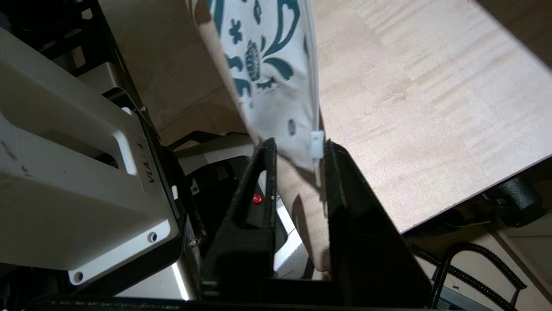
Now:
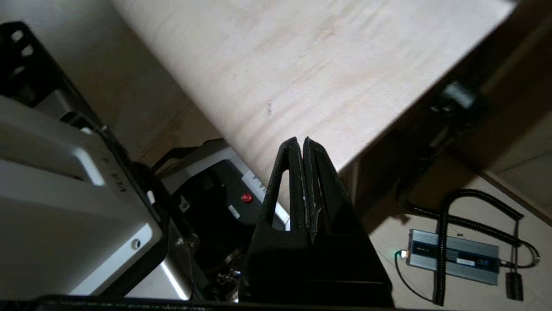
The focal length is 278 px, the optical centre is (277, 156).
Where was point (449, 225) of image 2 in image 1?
[448, 275]
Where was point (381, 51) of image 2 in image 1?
[450, 132]
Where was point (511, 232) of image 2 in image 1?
[509, 299]
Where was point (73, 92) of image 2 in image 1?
[121, 67]
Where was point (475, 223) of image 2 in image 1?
[474, 280]
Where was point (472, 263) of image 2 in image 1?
out of view
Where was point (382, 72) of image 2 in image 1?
[447, 155]
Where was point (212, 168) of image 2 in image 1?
[230, 160]
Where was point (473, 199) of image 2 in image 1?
[479, 256]
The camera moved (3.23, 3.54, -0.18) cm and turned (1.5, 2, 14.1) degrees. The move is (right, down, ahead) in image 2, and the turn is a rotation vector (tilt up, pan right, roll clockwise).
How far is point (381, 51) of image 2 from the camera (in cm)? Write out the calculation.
Match in image 1: (450, 132)
Lens distortion: small
Without the rotation = (450, 132) rotated by (-1.5, -2, -14.1) degrees = (426, 100)
Disparity in y = 100 - 51 = 49 px
Pixels from centre = 100 - 156 = -56 px
Depth = (focal length × move down - pixels from centre × move ahead) / disparity = (278 × 3.54 - (-56) × (-0.18)) / 49 = (984.12 - 10.08) / 49 = 974.04 / 49 = 19.9 cm
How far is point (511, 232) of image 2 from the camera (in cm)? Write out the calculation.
Match in image 1: (509, 299)
Lens distortion: small
Without the rotation = (509, 299) rotated by (-1.5, -2, -14.1) degrees = (523, 245)
Disparity in y = 245 - 232 = 13 px
Pixels from centre = 245 - 156 = 89 px
Depth = (focal length × move down - pixels from centre × move ahead) / disparity = (278 × 3.54 - 89 × (-0.18)) / 13 = (984.12 - (-16.02)) / 13 = 1000.14 / 13 = 76.9 cm
